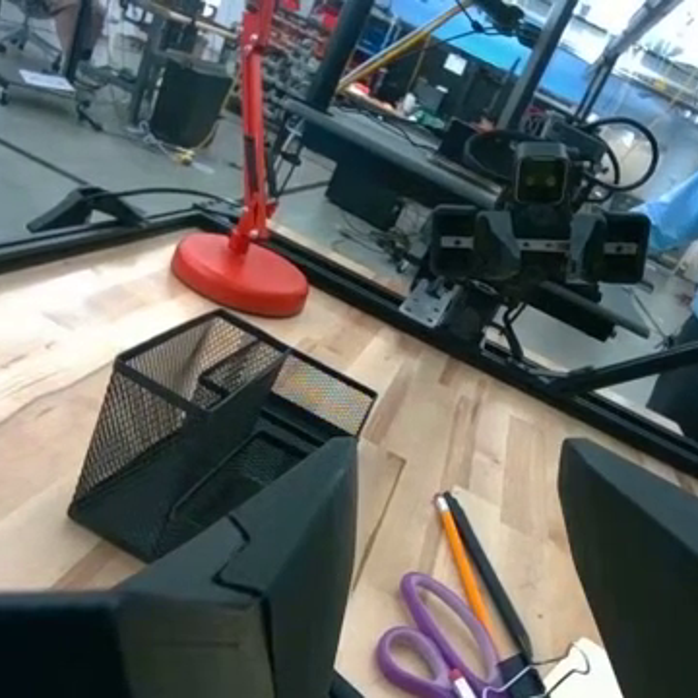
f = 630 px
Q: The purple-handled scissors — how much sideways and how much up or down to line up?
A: Needs 0.1 cm to the left and 21.2 cm down to point at the purple-handled scissors.
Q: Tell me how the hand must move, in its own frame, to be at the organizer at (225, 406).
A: The hand-frame displacement from the fingertips to the organizer at (225, 406) is 11.4 cm to the left, 9.5 cm down and 23.2 cm forward.
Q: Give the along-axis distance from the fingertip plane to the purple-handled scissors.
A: Something like 17.8 cm.
